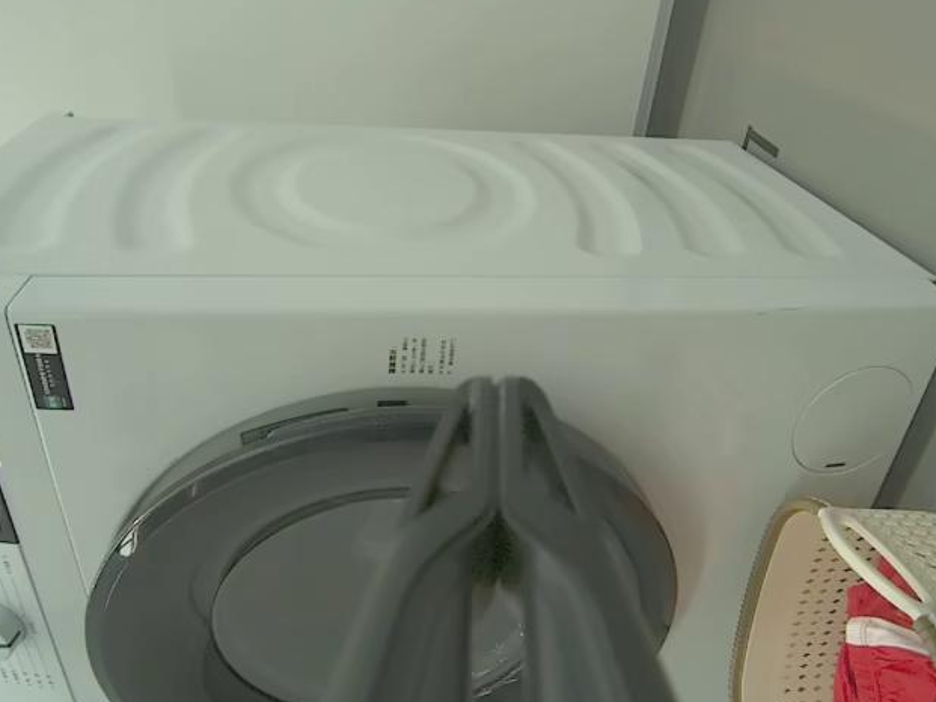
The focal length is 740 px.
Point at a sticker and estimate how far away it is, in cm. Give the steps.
Location: (39, 347)
Edge pixels: (34, 325), (55, 408)
Size in pixels = sqrt((55 - 34)^2 + (408 - 325)^2) = 86 px
Actual size: about 5.9 cm
Depth = focal length * actual size / size in pixels = 740 * 5.9 / 86 = 50.8 cm
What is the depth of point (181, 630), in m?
0.581
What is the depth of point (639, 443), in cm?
54.1
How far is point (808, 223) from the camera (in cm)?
64.8
